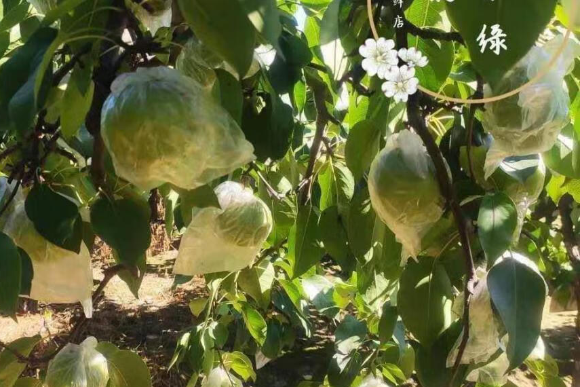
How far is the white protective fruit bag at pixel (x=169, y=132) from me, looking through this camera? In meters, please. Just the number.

0.857

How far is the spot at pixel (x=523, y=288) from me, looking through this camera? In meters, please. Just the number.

0.939

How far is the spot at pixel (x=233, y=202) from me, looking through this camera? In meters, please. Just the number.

1.197

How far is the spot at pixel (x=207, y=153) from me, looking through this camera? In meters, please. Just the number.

0.876

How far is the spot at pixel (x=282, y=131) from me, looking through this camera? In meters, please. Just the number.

1.063

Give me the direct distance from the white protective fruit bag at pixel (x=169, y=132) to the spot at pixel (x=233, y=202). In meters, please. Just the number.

0.349

